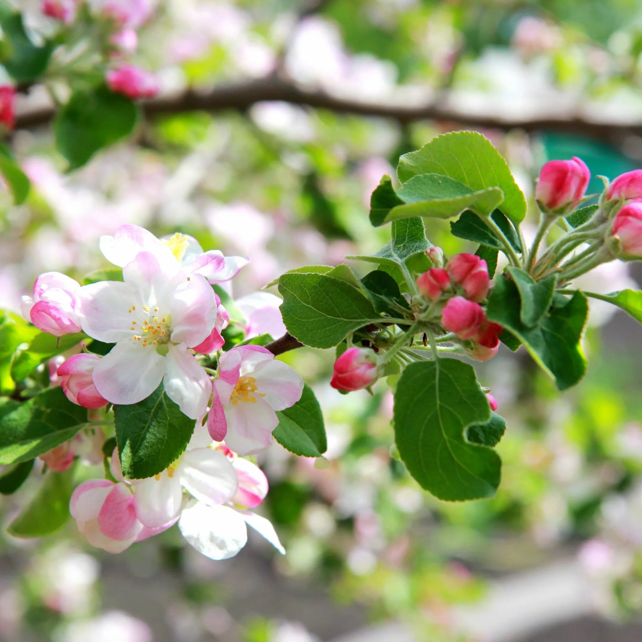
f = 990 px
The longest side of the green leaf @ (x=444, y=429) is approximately 4 cm.
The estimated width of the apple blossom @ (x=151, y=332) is 4 cm.
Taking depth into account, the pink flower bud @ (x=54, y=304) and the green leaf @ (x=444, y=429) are 11 cm apart.
